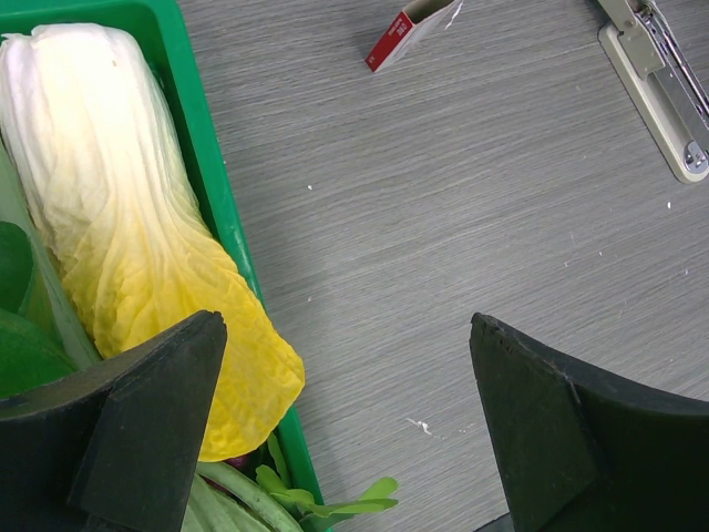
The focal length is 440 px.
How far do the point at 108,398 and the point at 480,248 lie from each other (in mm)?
280

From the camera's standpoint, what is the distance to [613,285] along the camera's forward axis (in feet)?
1.165

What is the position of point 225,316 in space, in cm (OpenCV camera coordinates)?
(-5.5, 2.0, 18.4)

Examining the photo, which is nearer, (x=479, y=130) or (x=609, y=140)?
(x=479, y=130)

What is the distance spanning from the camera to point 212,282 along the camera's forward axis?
19.4 centimetres

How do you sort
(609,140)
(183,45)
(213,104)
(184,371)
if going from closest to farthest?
(184,371)
(183,45)
(213,104)
(609,140)

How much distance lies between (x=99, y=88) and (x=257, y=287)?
111 mm

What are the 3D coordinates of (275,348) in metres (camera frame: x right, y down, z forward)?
(-0.035, 0.035, 0.190)

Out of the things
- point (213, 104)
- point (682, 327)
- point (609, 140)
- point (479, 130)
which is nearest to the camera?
point (213, 104)

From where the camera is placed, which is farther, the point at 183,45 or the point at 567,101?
the point at 567,101

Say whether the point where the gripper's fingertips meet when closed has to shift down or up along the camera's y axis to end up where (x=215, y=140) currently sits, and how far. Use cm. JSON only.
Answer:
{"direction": "up", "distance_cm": 8.0}

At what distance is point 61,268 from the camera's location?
0.574 feet

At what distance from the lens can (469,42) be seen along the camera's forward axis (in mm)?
307

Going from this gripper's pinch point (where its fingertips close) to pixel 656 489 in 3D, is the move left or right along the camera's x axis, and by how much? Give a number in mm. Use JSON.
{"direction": "right", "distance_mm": 46}

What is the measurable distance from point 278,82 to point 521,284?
0.739 ft

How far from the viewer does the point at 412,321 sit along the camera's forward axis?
310 millimetres

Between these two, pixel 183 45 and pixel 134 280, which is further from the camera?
pixel 183 45

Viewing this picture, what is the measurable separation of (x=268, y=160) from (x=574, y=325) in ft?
0.877

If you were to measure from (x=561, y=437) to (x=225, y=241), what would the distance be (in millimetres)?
170

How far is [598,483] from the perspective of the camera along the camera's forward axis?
7.3cm

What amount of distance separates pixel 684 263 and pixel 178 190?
0.407 meters

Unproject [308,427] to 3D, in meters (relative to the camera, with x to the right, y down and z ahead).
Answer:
(-0.032, 0.108, 0.295)

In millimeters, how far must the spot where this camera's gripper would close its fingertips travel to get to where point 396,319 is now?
161

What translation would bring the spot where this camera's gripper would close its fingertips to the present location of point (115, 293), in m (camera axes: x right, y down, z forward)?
(-0.090, -0.009, 0.019)

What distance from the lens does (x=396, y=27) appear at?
0.772 feet

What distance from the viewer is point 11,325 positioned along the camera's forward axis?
0.119m

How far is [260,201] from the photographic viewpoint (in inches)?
10.88
